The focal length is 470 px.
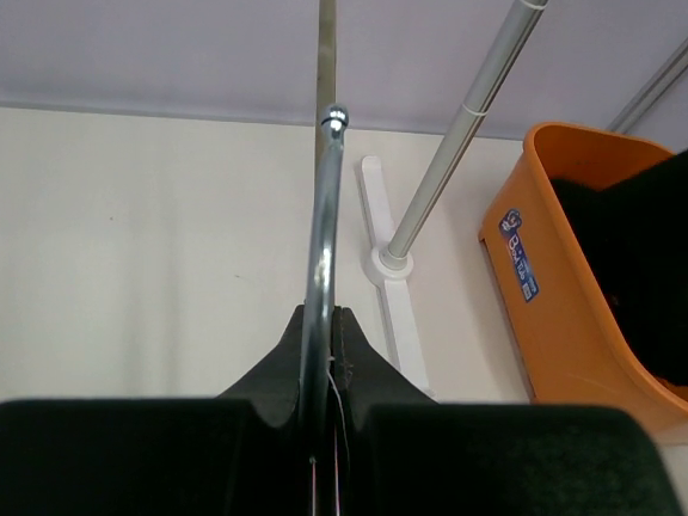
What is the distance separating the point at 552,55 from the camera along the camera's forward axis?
75.3 cm

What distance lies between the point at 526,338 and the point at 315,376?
0.503 m

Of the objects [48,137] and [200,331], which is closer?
[200,331]

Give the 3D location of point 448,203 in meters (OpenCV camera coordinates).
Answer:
(0.157, -0.082, 0.703)

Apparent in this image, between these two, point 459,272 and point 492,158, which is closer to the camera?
point 459,272

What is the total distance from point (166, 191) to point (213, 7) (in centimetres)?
23.4

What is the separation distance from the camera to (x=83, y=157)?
0.568 m

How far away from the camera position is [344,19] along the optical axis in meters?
0.621

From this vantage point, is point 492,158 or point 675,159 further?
point 492,158

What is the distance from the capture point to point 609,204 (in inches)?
22.45

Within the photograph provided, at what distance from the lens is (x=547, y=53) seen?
2.456 ft

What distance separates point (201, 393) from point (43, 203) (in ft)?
0.949

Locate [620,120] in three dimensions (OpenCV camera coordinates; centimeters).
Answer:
(54.1, -27.0, 91.3)

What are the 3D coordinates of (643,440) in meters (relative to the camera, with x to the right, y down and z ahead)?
(0.022, 0.013, 0.033)

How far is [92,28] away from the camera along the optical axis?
55.4 cm

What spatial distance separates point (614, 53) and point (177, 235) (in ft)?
2.491

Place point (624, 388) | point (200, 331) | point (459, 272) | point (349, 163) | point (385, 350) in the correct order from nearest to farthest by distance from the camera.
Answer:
point (624, 388) → point (200, 331) → point (385, 350) → point (459, 272) → point (349, 163)

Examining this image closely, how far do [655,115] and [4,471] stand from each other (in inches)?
42.05

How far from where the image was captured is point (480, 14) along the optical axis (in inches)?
26.13

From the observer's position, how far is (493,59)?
13.86 inches

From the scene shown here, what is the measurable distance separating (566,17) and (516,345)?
501 millimetres

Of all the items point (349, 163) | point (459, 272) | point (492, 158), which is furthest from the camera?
point (492, 158)

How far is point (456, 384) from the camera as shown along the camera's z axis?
0.525 meters
